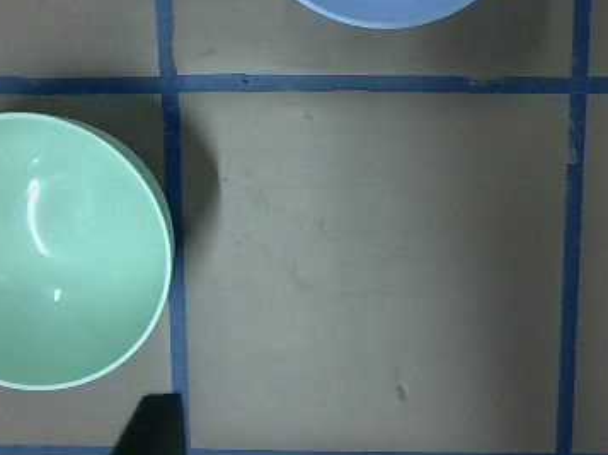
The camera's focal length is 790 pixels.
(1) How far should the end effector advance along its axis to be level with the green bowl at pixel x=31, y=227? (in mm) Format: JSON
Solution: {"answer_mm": 308}
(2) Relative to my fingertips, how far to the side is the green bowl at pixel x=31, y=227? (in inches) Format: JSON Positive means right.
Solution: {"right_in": -8.3}
